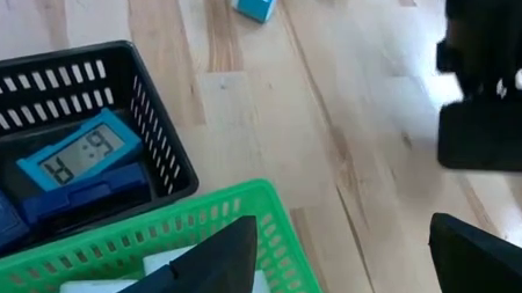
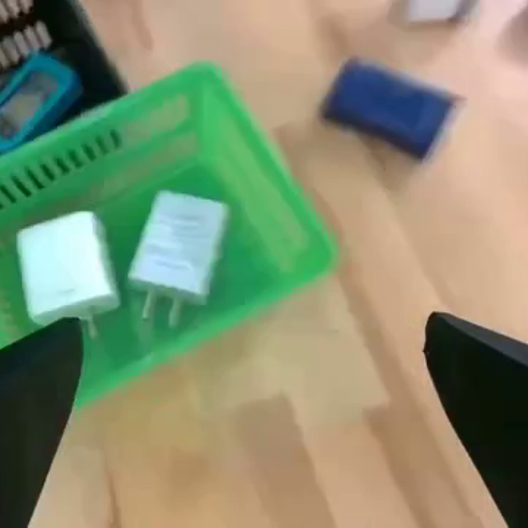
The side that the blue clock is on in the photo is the left.
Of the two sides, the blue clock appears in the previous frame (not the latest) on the left.
